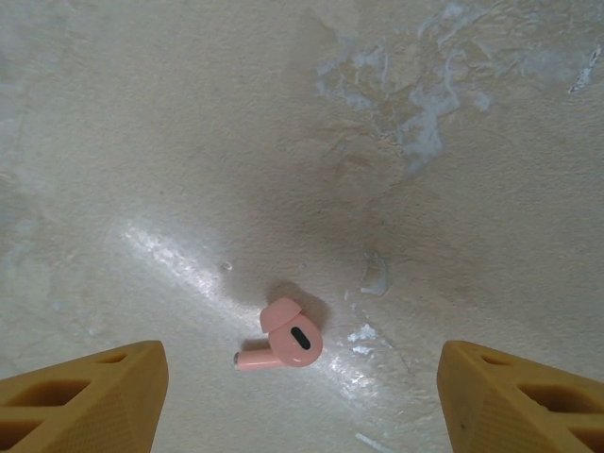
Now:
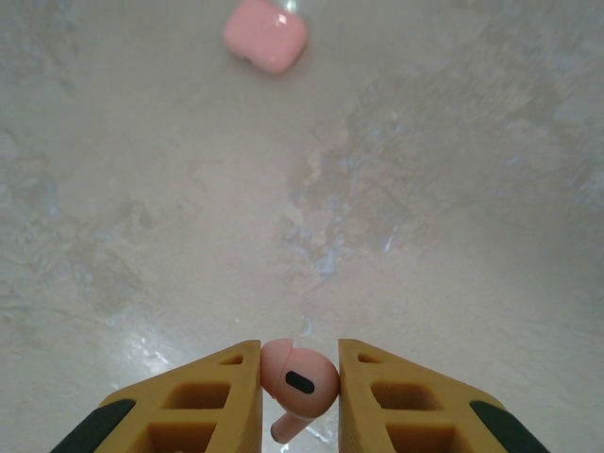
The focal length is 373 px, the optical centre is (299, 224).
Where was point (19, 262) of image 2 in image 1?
out of view
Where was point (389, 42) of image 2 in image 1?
out of view
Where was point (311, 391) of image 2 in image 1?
moved
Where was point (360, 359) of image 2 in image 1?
on the gripper
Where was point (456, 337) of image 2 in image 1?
out of view
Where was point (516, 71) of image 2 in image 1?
out of view
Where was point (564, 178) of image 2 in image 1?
out of view
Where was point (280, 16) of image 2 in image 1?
out of view
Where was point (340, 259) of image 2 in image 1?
[455, 116]
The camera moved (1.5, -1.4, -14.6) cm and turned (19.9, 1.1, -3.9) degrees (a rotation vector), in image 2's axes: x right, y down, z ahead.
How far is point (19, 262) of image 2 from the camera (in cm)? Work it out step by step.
In image 1: out of view, so can't triangulate
Depth ≈ 29.1 cm
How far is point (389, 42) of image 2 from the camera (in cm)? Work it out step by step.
In image 1: out of view, so can't triangulate
Depth ≈ 27.3 cm
